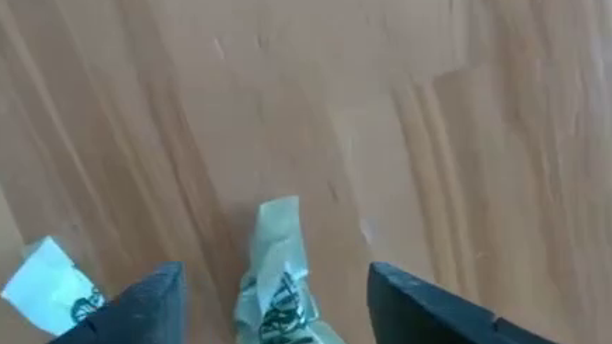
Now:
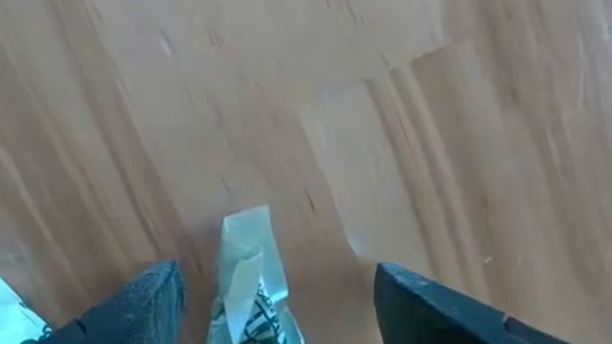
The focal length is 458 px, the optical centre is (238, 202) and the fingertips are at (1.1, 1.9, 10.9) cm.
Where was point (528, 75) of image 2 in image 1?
[531, 100]
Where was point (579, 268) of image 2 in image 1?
[554, 266]
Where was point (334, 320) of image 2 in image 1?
[344, 296]
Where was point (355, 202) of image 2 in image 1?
[372, 197]
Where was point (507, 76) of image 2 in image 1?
[513, 100]
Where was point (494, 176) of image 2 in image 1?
[492, 188]
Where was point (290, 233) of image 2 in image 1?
[314, 219]
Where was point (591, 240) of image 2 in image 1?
[566, 244]
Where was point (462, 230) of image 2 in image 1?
[460, 230]
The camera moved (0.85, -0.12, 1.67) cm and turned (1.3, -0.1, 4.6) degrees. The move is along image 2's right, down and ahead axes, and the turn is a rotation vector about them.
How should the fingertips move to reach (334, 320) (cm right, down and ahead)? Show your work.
Same point in image 1: (344, 296)
Lens distortion: small
Without the rotation = (344, 296) rotated by (-1.3, 0.1, -4.6) degrees = (353, 298)
Shift in y = 298 - 320 = -22 px
Pixels from centre = 298 - 202 = 96 px
Depth = (focal length * move down - pixels from centre * move ahead) / shift = (458 * (-0.12) - 96 * 1.67) / (-22) = (-54.96 - 160.32) / (-22) = -215.28 / (-22) = 9.8 cm
Right of the camera = (x - centre x) * depth / focal length = (334 - 238) * 9.8 / 458 = 2.1 cm
Down from the camera = (y - centre y) * depth / focal length = (320 - 202) * 9.8 / 458 = 2.5 cm
Offset = (right, down, depth) - fingertips = (2.1, 2.5, 9.8) - (1.1, 1.9, 10.9) = (1.0, 0.6, -1.1) cm
Is that point where the fingertips would close? yes
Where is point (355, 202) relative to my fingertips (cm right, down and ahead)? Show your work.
Same point in image 1: (372, 197)
Lens distortion: small
Without the rotation = (372, 197) rotated by (-1.3, 0.1, -4.6) degrees = (372, 197)
Shift in x = 372 - 355 = 17 px
Pixels from centre = 372 - 238 = 134 px
Depth = (focal length * move right - pixels from centre * move ahead) / shift = (458 * 0.85 - 134 * 1.67) / 17 = (389.3 - 223.78) / 17 = 165.52 / 17 = 9.7 cm
Right of the camera = (x - centre x) * depth / focal length = (355 - 238) * 9.7 / 458 = 2.5 cm
Down from the camera = (y - centre y) * depth / focal length = (202 - 202) * 9.7 / 458 = 0.0 cm
Offset = (right, down, depth) - fingertips = (2.5, 0.0, 9.7) - (1.1, 1.9, 10.9) = (1.4, -1.9, -1.2) cm
Is that point where the fingertips would close? no
